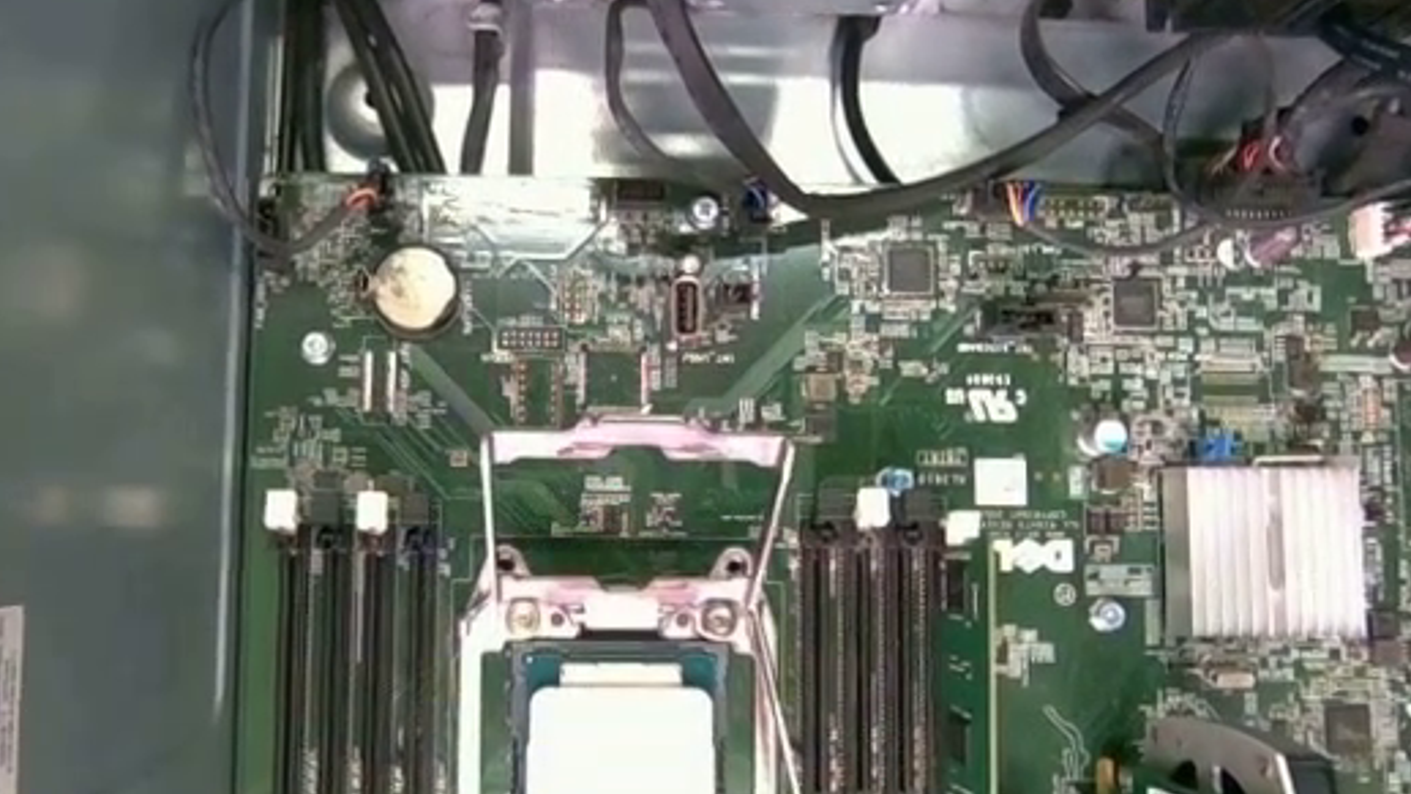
The green motherboard at [874, 465] and the silver finned heatsink at [1262, 541]: distance in mm? about 94 millimetres
Tell me how far into the scene the green motherboard sits, measured from the camera. Answer in mm. about 267 millimetres
What depth does the camera see the silver finned heatsink at [1262, 541] at in mm? about 259 millimetres
